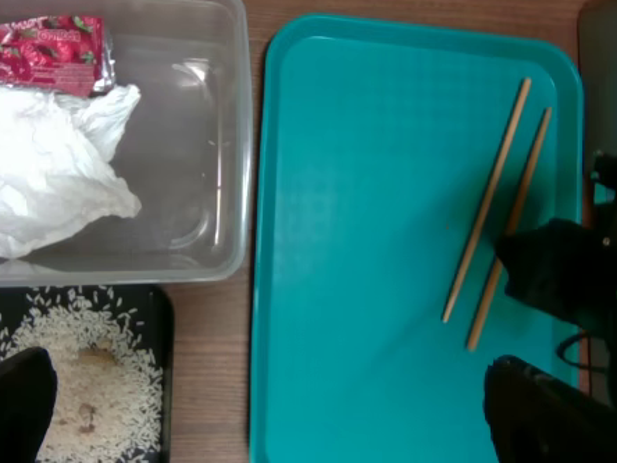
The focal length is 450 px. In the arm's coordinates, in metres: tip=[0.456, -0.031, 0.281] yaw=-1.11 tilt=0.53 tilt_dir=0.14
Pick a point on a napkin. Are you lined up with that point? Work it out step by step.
Napkin: pixel (9, 171)
Spot straight below the gripper: (212, 279)
Gap right in the image ≈ -0.145 m
Gap up in the image ≈ 0.073 m
Image right, in the arm's axes = (cos(yaw), sin(yaw)) = (cos(-1.11), sin(-1.11)) = (0.445, -0.896)
Image up, in the arm's axes = (-sin(yaw), cos(yaw)) = (0.896, 0.445)
Move = gap right × image right + gap up × image up = -0.145 × (0.445, -0.896) + 0.073 × (0.896, 0.445) = (0.001, 0.162) m
Goal = tip + move = (0.456, -0.031) + (0.001, 0.162) = (0.457, 0.131) m
Distance to move = √(0.001² + 0.162²) = 0.162 m
Lined up (within 0.02 m)? 0.162 ≥ 0.02, so no
